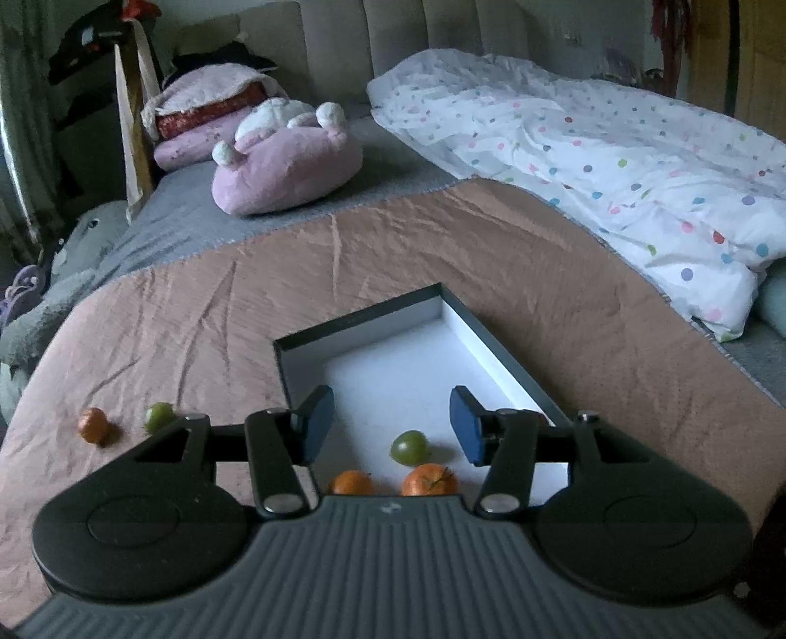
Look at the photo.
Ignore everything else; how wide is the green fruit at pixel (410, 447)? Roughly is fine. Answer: ~1 inch
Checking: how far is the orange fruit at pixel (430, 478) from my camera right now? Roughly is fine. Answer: ~9 inches
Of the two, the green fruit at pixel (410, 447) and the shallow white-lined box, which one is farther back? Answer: the shallow white-lined box
